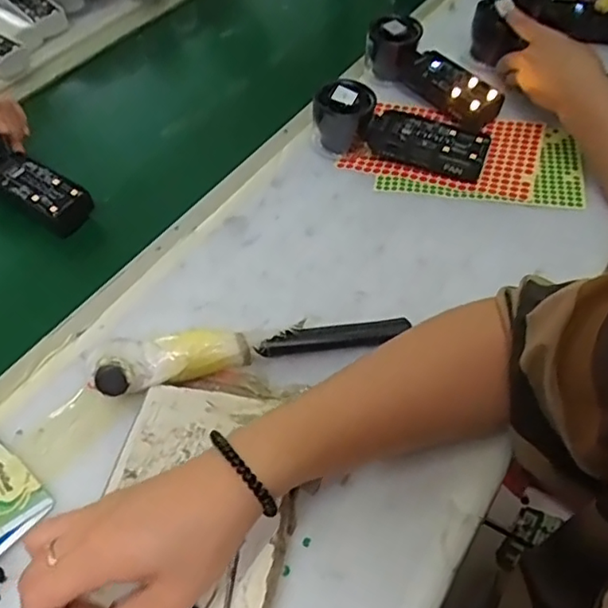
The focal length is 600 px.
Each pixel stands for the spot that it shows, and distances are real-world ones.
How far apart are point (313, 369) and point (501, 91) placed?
367mm

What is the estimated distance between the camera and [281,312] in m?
0.48

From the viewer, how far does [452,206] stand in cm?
53.2

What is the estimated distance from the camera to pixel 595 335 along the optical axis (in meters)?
0.30

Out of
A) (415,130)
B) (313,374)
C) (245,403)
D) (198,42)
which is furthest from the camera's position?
(198,42)

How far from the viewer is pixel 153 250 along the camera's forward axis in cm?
53.0

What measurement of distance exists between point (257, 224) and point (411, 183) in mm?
147

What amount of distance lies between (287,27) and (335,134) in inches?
30.93

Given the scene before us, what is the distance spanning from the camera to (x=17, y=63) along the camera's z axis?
72.7 centimetres

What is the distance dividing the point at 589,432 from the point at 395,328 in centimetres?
16.1

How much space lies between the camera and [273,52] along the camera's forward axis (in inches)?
51.31

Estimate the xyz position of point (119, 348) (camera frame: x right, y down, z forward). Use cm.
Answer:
(-12.6, 3.1, 40.6)

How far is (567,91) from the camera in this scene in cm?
54.7

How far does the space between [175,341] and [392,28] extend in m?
0.43

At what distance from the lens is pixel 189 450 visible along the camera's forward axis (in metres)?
0.38

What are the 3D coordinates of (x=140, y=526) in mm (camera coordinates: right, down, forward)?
(-79, 108, 289)

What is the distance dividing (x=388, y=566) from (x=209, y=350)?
17.7 cm

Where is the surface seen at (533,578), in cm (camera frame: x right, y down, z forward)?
(17.7, 21.2, 46.0)

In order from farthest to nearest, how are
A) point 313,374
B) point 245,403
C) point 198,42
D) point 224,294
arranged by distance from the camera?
point 198,42
point 224,294
point 313,374
point 245,403

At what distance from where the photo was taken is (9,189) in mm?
561

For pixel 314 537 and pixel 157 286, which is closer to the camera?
pixel 314 537

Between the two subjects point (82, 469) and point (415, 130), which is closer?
point (82, 469)

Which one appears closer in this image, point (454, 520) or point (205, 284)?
point (454, 520)
